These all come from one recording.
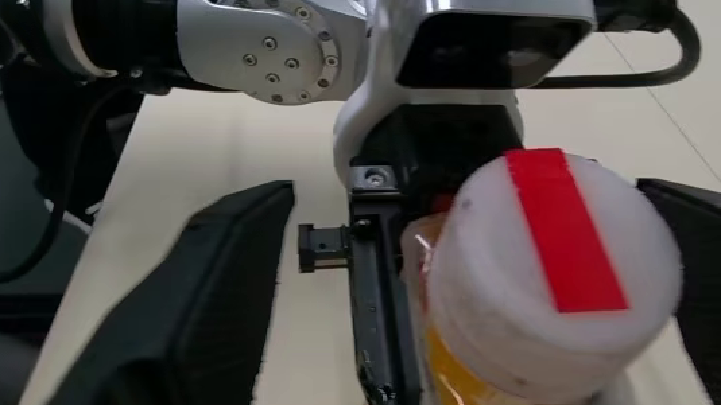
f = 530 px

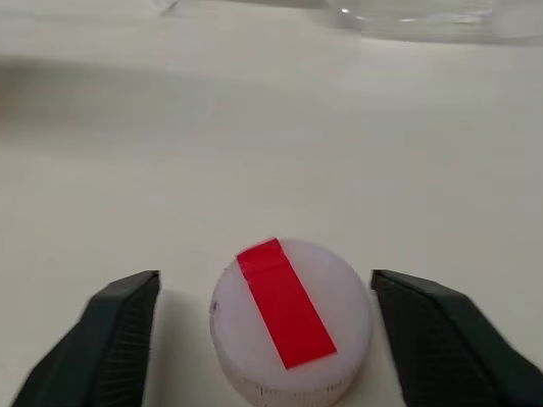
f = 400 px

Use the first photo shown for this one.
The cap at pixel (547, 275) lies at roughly 3 inches from the camera.
